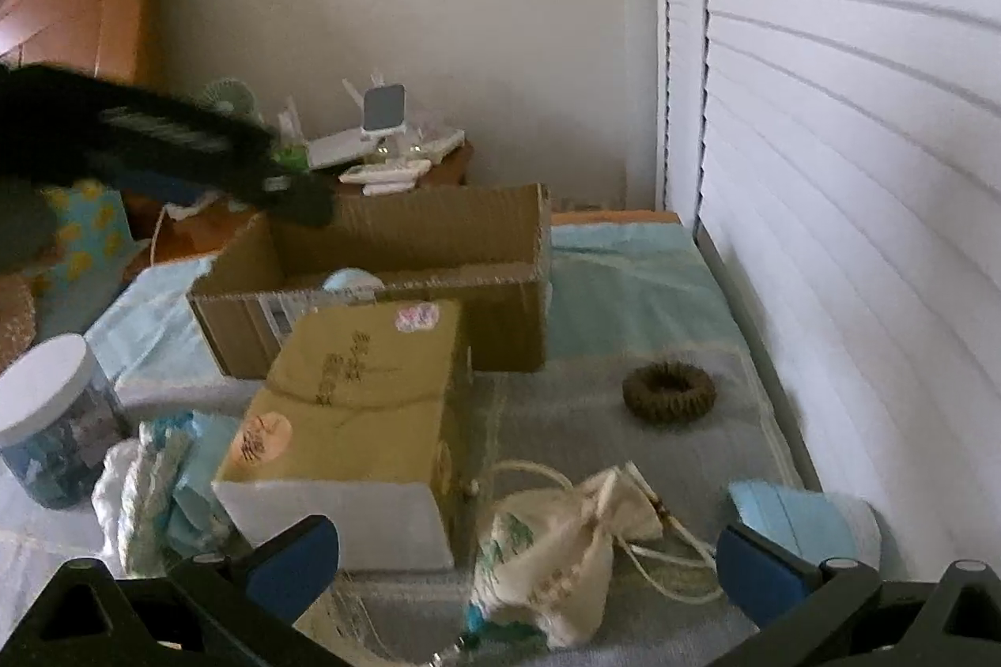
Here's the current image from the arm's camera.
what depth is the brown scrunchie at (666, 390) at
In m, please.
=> Roughly 0.298 m from the viewpoint.
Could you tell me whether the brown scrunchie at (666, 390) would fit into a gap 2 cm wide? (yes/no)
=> no
